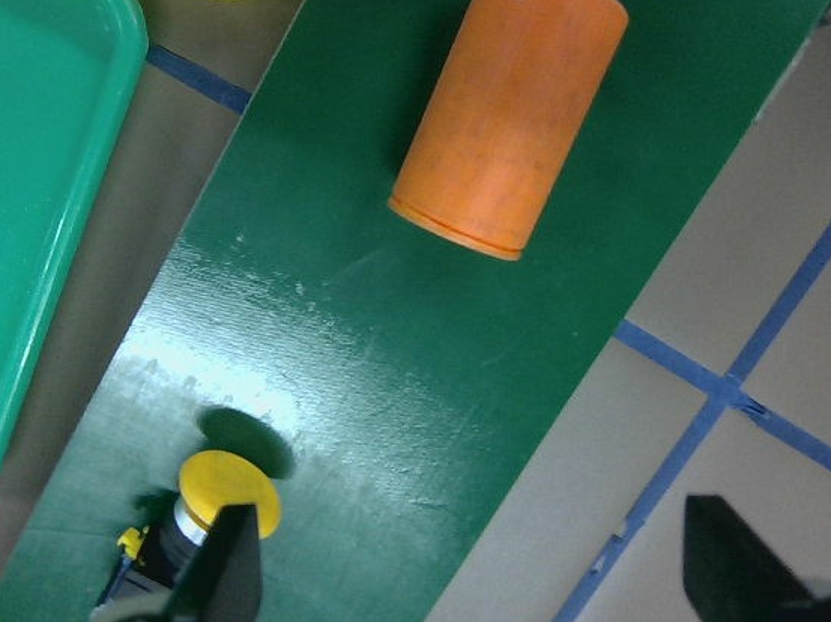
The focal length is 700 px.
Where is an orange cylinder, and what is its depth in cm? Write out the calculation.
Pixel: (510, 104)
Opposite edges: (439, 76), (576, 135)
Apparent span = √((576 - 439)² + (135 - 76)²) = 149 px
Actual span ≈ 4.6 cm
Depth = focal length × actual span / apparent span = 700 × 4.6 / 149 = 21.6 cm
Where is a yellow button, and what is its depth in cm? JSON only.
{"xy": [220, 483], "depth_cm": 25.0}
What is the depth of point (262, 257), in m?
0.244
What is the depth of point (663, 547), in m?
0.347
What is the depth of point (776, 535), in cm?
34.7
